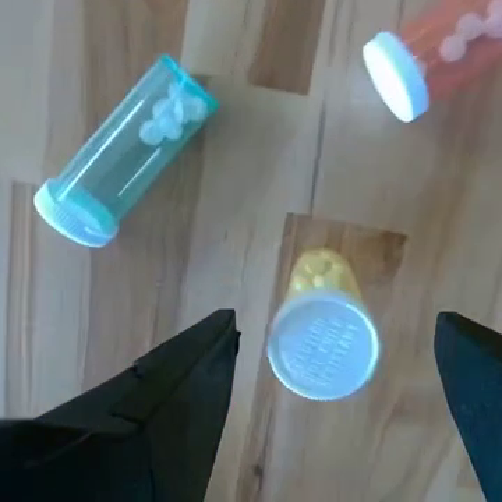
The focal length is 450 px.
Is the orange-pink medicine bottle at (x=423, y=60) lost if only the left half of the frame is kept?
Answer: Yes
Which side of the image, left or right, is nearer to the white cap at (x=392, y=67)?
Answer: Right
